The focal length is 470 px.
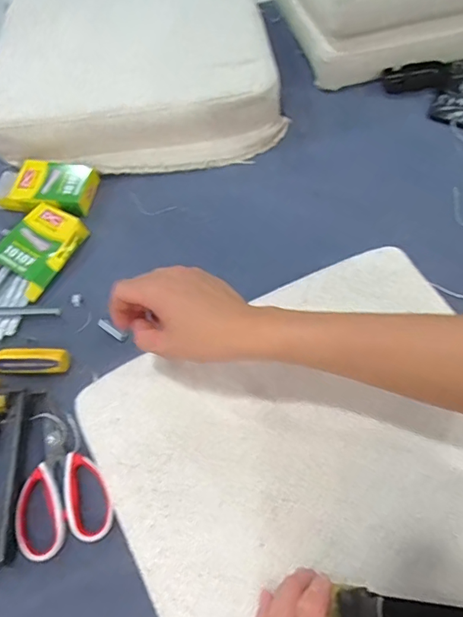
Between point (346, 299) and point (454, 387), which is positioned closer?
point (454, 387)

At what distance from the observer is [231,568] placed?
40.4 centimetres

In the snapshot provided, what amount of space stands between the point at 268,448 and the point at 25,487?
0.895 ft

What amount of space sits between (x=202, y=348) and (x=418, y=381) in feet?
0.573

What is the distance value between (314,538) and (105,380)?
25.2cm

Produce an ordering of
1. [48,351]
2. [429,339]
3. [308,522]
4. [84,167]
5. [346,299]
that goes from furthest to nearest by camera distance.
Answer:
[84,167], [48,351], [346,299], [308,522], [429,339]

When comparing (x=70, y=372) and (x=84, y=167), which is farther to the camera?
(x=84, y=167)

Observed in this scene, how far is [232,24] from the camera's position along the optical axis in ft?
2.555

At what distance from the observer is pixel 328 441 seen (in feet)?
1.474

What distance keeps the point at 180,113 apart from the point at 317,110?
0.255 meters

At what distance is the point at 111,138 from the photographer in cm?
73.7

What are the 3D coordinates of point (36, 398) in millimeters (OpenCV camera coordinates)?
(-236, 109, 564)

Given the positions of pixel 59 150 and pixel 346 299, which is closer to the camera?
pixel 346 299

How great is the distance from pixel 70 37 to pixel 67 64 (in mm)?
68

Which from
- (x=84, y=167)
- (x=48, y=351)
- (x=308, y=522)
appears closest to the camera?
(x=308, y=522)

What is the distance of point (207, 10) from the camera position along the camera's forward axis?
0.796 metres

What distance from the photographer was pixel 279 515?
16.55 inches

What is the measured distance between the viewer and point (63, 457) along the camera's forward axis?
1.731ft

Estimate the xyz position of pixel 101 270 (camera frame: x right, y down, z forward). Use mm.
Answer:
(-186, -55, 663)

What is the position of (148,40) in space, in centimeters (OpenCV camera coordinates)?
(-13.7, -44.0, 75.6)

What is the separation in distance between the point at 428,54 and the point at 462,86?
88mm

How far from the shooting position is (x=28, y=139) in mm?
734

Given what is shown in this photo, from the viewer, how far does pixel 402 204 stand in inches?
27.19
